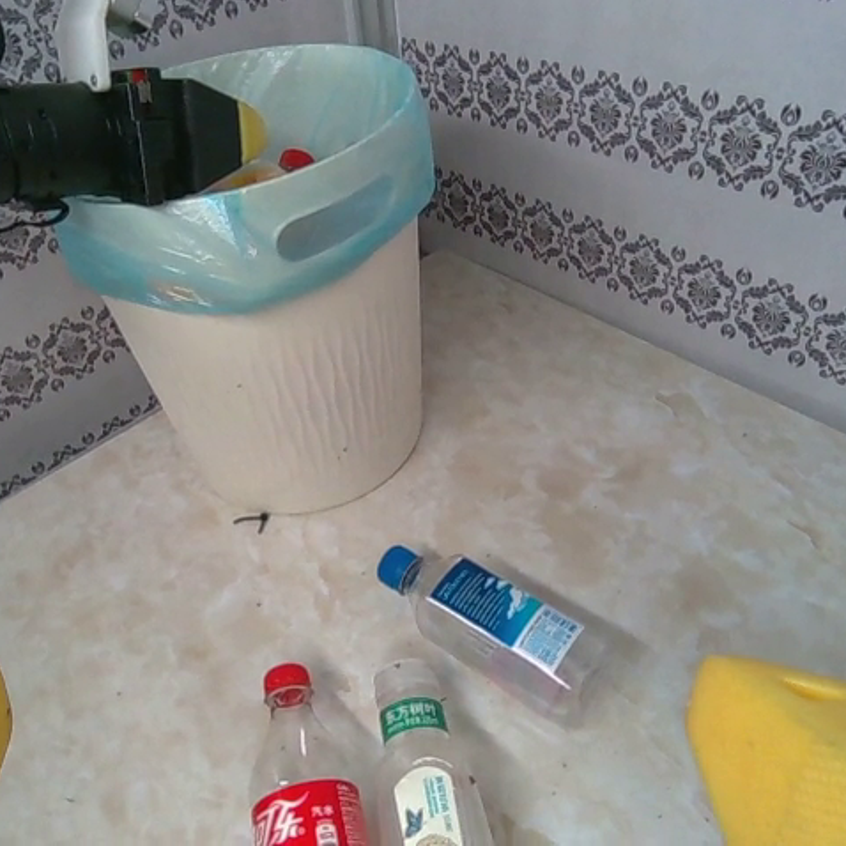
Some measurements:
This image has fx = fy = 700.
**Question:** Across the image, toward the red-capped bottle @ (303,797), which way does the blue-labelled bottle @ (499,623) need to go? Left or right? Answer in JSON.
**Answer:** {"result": "left"}

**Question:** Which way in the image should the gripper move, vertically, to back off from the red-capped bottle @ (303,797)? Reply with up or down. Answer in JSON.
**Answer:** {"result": "up"}

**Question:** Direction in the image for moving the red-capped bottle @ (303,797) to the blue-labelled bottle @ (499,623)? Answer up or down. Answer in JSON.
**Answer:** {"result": "up"}

